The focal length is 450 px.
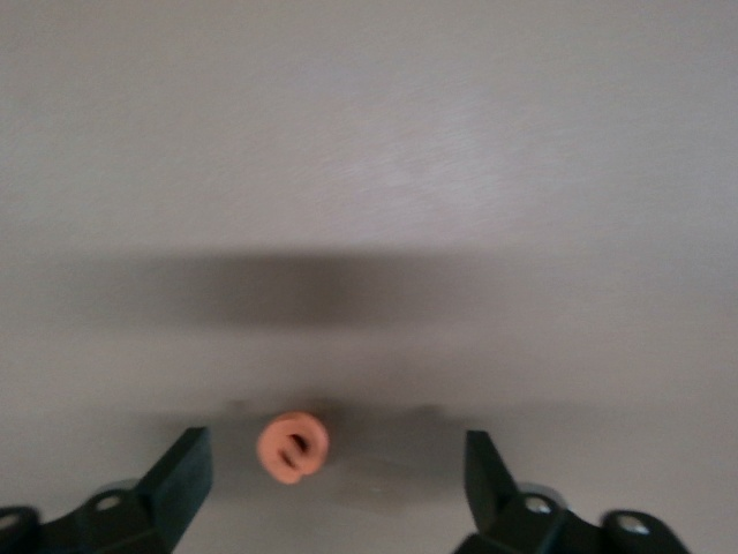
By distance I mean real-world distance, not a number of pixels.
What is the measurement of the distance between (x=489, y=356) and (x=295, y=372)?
78 mm

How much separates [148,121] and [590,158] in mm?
170

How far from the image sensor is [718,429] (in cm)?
18.2

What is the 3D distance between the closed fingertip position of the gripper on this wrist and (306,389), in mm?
28

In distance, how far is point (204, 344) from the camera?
0.179 meters

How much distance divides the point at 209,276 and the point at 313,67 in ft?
0.294

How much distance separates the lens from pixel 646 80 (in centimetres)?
16.7

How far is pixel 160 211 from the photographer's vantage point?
0.173 meters

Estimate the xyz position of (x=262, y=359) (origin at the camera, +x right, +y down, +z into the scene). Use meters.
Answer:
(-0.044, 0.032, 0.180)

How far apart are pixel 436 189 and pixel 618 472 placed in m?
0.139

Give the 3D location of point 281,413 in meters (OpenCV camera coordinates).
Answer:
(-0.037, 0.055, 0.182)

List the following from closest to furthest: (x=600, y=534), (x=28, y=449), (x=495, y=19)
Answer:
(x=600, y=534)
(x=495, y=19)
(x=28, y=449)

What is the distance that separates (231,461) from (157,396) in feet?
0.133

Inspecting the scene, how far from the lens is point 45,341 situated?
0.589 ft

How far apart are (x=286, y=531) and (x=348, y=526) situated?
0.027m

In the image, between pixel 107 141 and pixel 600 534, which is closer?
pixel 600 534

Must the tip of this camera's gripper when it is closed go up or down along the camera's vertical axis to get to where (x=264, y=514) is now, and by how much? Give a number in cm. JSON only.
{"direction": "down", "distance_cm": 4.0}

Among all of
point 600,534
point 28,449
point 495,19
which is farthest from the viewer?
point 28,449

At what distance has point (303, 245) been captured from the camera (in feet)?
0.572

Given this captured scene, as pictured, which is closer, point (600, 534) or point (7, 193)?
point (600, 534)

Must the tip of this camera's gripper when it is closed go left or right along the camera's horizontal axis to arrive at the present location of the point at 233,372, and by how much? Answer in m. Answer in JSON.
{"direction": "left", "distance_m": 0.045}

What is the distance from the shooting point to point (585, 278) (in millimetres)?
175

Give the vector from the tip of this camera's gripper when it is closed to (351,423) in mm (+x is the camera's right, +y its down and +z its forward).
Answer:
(2, -1, 19)

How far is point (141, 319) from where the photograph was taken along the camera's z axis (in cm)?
17.8

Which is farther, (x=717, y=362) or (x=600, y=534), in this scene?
(x=717, y=362)

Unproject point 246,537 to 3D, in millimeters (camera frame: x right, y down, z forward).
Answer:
(-54, 110, 189)

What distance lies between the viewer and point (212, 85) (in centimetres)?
16.8
